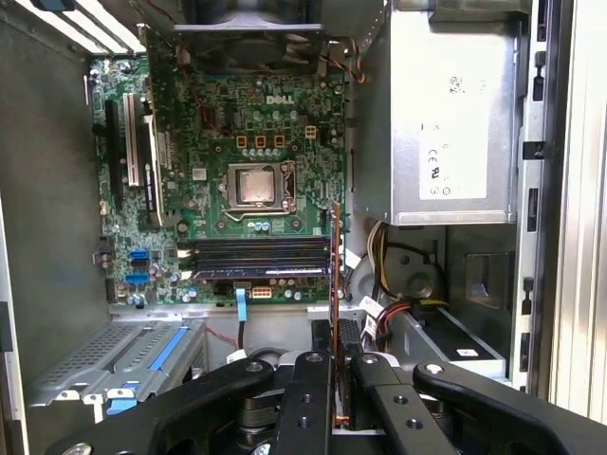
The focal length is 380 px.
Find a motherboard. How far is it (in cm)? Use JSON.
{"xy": [222, 168], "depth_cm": 37.1}
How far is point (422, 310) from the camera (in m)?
0.333
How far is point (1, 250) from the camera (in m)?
0.223
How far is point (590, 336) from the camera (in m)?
0.230
